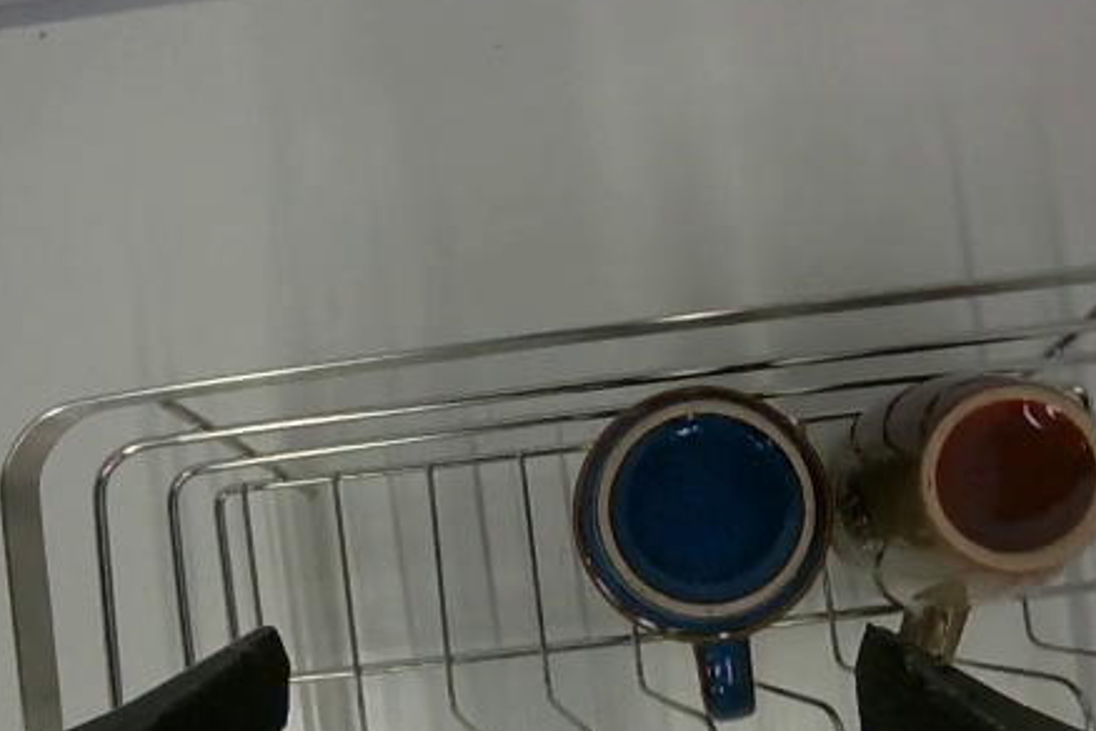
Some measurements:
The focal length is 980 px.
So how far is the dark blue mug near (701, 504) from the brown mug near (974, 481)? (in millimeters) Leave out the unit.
60
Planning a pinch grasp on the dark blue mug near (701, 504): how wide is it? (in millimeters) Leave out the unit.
57
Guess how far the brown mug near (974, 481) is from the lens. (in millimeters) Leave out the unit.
216
